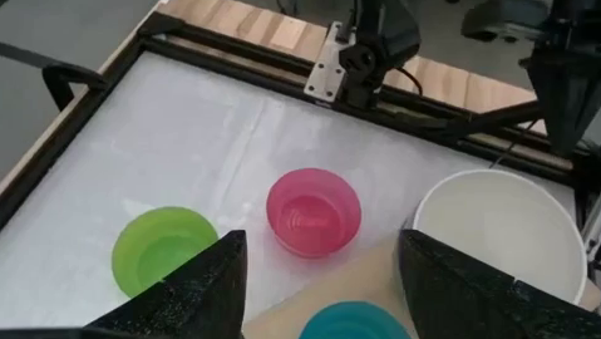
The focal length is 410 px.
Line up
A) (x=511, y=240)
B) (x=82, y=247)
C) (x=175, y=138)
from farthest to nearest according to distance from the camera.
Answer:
1. (x=175, y=138)
2. (x=82, y=247)
3. (x=511, y=240)

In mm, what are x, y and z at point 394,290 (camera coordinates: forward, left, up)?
(463, -107, -138)

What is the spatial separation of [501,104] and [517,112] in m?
0.172

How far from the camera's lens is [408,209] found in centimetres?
58.1

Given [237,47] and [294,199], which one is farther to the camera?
[237,47]

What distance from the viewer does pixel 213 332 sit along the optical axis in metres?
0.071

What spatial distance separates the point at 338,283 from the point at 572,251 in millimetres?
230

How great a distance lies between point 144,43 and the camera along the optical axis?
2.183 feet

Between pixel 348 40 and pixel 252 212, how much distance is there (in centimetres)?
33.5

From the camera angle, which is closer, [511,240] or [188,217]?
[511,240]

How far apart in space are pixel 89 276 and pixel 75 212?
3.56 inches

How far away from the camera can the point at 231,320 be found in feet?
0.274

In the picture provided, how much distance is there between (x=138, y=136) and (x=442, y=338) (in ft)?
1.887

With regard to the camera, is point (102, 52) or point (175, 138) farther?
point (102, 52)

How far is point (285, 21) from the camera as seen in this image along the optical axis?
0.753 m

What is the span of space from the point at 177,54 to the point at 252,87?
136 mm

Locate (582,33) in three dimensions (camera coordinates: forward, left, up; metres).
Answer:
(0.300, -0.204, 0.098)

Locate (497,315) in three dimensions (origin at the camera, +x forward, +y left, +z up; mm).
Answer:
(65, -31, -23)

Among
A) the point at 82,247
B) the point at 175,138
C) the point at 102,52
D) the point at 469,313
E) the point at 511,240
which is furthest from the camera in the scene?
the point at 102,52

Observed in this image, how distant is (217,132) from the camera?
0.609 metres

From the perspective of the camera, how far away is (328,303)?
447 mm

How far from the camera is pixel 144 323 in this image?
0.058 m

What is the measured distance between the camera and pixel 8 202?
49.4 centimetres
